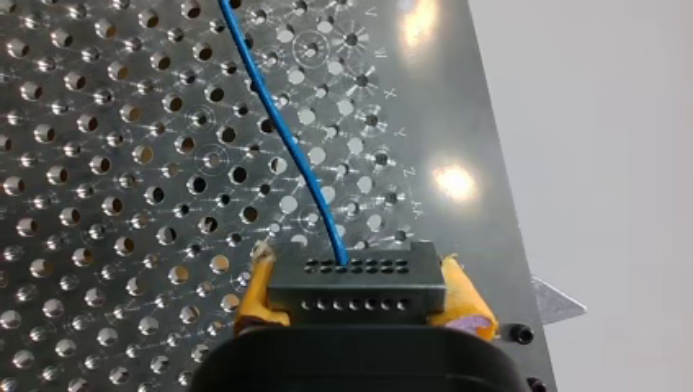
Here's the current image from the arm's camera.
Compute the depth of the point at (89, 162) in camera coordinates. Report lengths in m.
About 0.232 metres.
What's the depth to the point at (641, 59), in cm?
About 26.7 centimetres.
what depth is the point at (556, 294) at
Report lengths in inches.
About 10.8 inches.
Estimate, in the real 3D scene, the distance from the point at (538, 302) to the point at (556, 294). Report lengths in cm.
About 1.1 centimetres.
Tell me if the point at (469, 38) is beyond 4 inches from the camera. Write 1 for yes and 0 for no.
1
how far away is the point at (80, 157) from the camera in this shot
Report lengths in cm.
About 23.1 centimetres.
